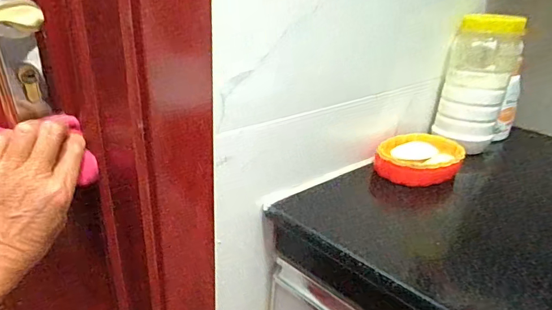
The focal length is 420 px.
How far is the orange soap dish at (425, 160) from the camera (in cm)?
53.1
